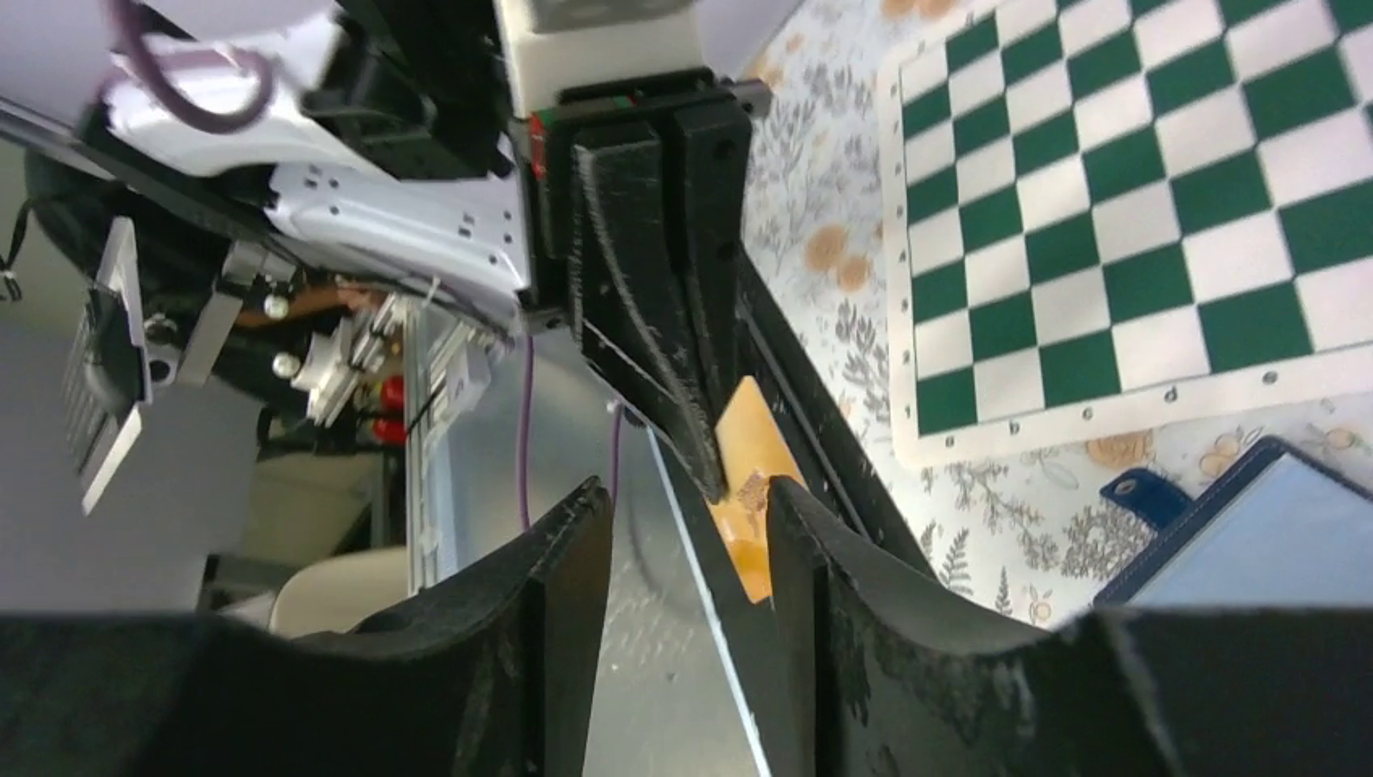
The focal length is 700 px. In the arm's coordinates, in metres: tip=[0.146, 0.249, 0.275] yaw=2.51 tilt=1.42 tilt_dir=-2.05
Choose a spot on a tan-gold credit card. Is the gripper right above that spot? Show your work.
Tan-gold credit card: at (755, 454)
Going straight down, the gripper lands at: (1126, 626)
Error right in the image ~ -0.029 m
Error up in the image ~ 0.032 m
Image right, in the arm's axes = (cos(yaw), sin(yaw)) = (cos(2.51), sin(2.51)) = (-0.807, 0.590)
Image up, in the arm's axes = (-sin(yaw), cos(yaw)) = (-0.590, -0.807)
Move = error right * image right + error up * image up = -0.029 * (-0.807, 0.590) + 0.032 * (-0.590, -0.807) = (0.005, -0.043) m
Target = tip + move = (0.146, 0.249) + (0.005, -0.043) = (0.151, 0.206) m
Length of the move = sqrt(0.005**2 + (-0.043)**2) = 0.043 m
Lined up (within 0.02 m)? 0.043 >= 0.02, so no
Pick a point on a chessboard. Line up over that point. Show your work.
Chessboard: at (1127, 144)
Going straight down, the gripper lands at: (1126, 626)
Error right in the image ~ 0.067 m
Error up in the image ~ 0.245 m
Image right, in the arm's axes = (cos(yaw), sin(yaw)) = (cos(2.51), sin(2.51)) = (-0.807, 0.590)
Image up, in the arm's axes = (-sin(yaw), cos(yaw)) = (-0.590, -0.807)
Move = error right * image right + error up * image up = 0.067 * (-0.807, 0.590) + 0.245 * (-0.590, -0.807) = (-0.199, -0.158) m
Target = tip + move = (0.146, 0.249) + (-0.199, -0.158) = (-0.053, 0.091) m
Length of the move = sqrt((-0.199)**2 + (-0.158)**2) = 0.254 m
Lined up already (within 0.02 m)? 0.254 >= 0.02, so no
